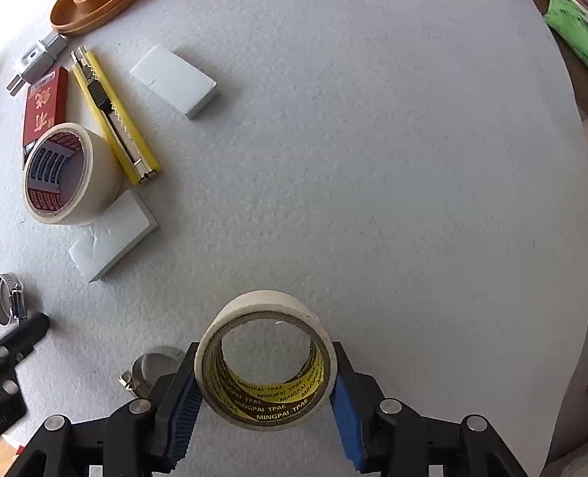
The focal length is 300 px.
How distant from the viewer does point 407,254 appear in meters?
0.136

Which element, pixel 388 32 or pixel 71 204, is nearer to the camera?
pixel 71 204

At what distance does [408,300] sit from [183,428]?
0.369 feet

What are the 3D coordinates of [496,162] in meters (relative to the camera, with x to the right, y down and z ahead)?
(0.117, -0.047, 0.139)

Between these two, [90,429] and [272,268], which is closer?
[90,429]

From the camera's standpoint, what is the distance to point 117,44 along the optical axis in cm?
13.2

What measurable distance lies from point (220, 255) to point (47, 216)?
0.088 metres

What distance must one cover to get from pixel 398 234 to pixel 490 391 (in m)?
0.118

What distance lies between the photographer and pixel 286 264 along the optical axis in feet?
0.439

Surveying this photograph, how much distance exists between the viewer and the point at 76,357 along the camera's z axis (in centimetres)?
13.0

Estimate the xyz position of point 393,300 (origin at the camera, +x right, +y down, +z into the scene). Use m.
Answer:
(0.048, 0.029, 0.135)

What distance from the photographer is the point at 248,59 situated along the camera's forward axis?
0.134 m

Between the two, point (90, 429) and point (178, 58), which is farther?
point (178, 58)

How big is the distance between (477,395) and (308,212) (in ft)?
0.483

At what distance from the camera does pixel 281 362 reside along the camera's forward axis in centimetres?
13.4

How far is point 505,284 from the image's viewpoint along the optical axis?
0.138m

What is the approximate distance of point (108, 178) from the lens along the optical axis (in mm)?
122

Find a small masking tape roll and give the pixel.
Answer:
(265,379)
